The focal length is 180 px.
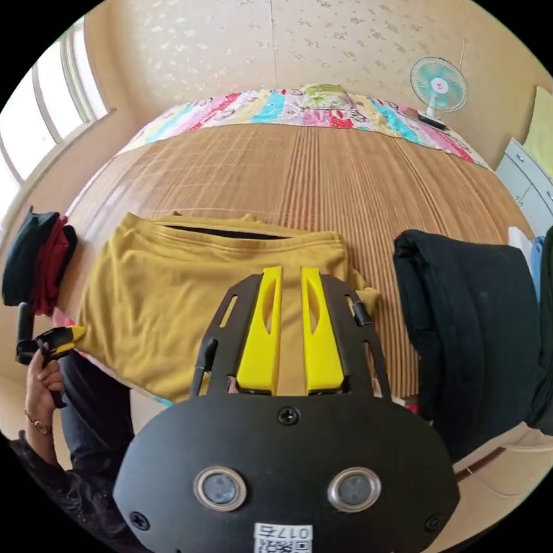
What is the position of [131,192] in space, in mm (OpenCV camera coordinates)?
(-486, -273, 464)

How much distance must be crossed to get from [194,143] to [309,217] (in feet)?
1.930

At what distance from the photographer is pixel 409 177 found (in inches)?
14.94

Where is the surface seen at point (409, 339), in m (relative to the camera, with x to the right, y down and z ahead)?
(0.191, 0.093, 0.213)

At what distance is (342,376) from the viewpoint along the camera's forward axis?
5.9 centimetres

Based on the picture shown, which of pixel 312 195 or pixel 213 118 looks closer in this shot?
pixel 312 195

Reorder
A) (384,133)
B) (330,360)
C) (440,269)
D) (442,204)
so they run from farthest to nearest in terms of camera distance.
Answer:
(384,133), (442,204), (440,269), (330,360)

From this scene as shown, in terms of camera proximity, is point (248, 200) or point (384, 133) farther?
point (384, 133)

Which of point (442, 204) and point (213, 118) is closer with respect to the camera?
point (442, 204)

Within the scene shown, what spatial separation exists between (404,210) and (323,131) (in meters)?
0.439

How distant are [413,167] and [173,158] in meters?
0.798

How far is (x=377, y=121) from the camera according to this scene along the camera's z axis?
59.4cm

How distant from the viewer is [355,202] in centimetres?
34.4

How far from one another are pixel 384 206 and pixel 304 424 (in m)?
0.415

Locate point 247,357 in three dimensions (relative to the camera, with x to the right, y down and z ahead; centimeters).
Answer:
(-1.2, 3.2, 6.8)

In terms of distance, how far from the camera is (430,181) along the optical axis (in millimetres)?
372

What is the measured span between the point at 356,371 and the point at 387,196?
421 millimetres

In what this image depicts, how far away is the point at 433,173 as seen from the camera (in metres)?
0.392

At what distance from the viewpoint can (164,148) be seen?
0.587 metres

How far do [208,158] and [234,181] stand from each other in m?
0.192

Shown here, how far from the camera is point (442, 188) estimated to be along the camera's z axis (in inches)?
14.10

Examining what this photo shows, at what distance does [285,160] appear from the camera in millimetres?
434

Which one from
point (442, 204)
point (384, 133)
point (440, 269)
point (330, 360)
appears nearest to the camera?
point (330, 360)
